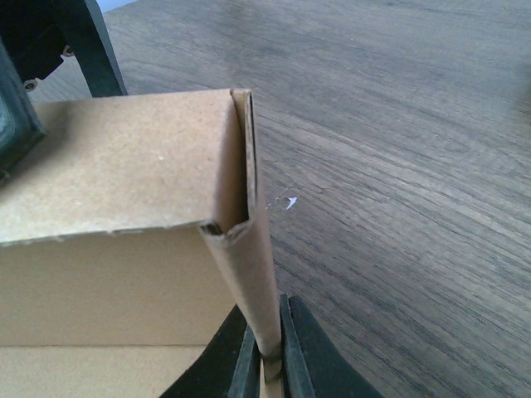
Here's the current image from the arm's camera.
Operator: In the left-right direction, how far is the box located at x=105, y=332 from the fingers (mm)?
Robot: Left: 71 mm
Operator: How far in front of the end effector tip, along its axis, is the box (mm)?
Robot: 30 mm
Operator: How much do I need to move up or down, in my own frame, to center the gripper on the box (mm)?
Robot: Down: 41 mm
